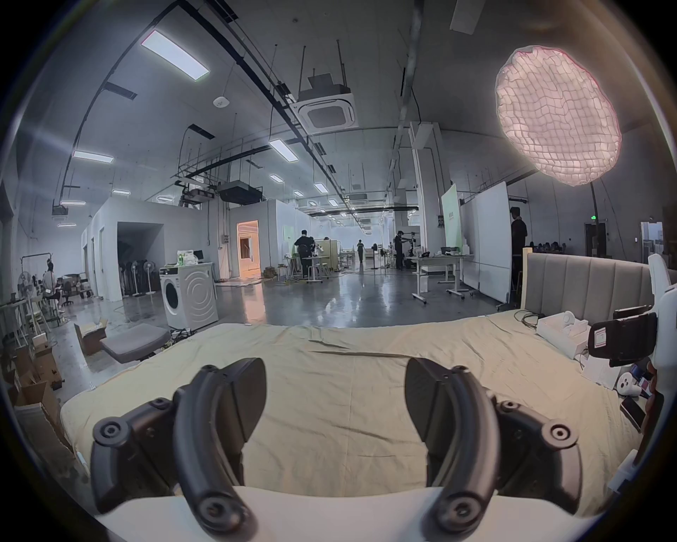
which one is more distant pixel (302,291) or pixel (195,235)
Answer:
pixel (195,235)
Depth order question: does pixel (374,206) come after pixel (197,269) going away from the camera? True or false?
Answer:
True
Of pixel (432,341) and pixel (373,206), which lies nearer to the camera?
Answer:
pixel (432,341)
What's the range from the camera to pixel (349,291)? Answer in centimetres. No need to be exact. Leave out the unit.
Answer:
437
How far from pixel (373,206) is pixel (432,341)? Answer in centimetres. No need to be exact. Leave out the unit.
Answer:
736
